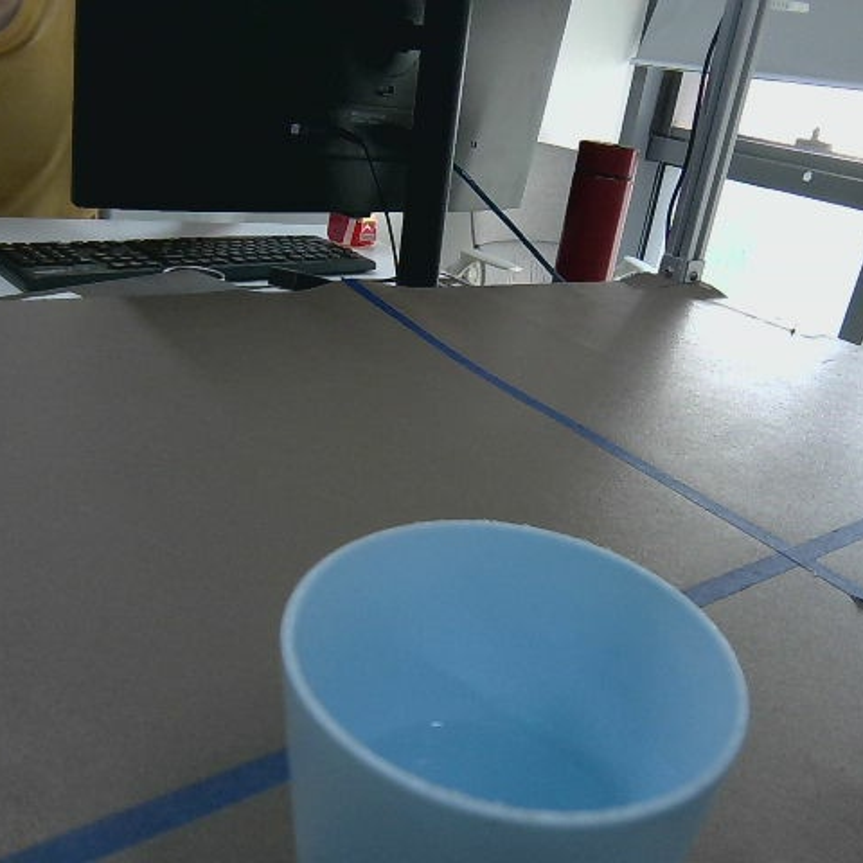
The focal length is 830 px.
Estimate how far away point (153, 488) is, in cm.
33.5
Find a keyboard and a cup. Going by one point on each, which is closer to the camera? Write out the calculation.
Keyboard: pixel (243, 259), depth ≈ 98.2 cm
Cup: pixel (507, 696), depth ≈ 18.4 cm
Comparison: 18.4 < 98.2
Closer to the camera: cup
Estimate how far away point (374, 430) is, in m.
0.421
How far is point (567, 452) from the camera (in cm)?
43.4
